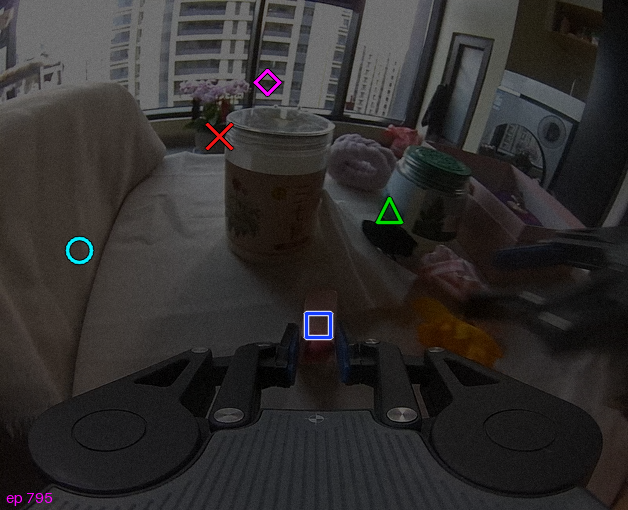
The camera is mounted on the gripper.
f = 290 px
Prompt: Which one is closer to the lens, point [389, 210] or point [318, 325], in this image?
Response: Of point [318, 325] and point [389, 210], the one nearer the lens is point [318, 325].

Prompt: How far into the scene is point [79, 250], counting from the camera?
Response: Seen from the camera, point [79, 250] lies at a depth of 163 millimetres.

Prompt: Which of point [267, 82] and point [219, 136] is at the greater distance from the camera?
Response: When point [267, 82] and point [219, 136] are compared by camera distance, the farther is point [267, 82].

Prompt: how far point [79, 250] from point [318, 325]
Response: The vector from point [79, 250] to point [318, 325] has a length of 180 millimetres.

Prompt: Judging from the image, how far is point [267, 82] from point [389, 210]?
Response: From point [267, 82] to point [389, 210] it is 2105 millimetres.

